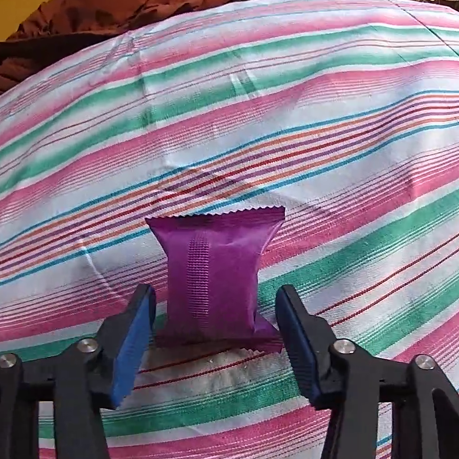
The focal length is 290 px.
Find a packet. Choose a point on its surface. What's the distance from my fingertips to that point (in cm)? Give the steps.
Where the fingertips would meet: at (216, 294), depth ≈ 12.9 cm
Packet: at (214, 254), depth ≈ 10.3 cm
Ahead = object depth - fingertip depth = 10.3 - 12.9 = -2.6 cm
Right of the fingertips ≈ -0.1 cm
Down from the fingertips ≈ -2.2 cm
Total distance = √(ahead² + right² + down²) = √((-2.6)² + (-0.1)² + (-2.2)²) = 3.4 cm
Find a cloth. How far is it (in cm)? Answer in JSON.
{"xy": [426, 172], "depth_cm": 13.8}
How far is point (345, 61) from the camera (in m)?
0.187
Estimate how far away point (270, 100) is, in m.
0.178
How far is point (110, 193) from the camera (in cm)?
16.5
